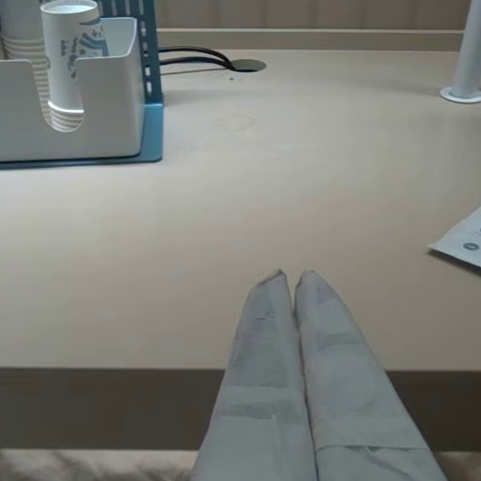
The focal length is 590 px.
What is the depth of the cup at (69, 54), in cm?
54.1
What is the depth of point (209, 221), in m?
0.52
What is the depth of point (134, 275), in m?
0.46
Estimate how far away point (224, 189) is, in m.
0.56
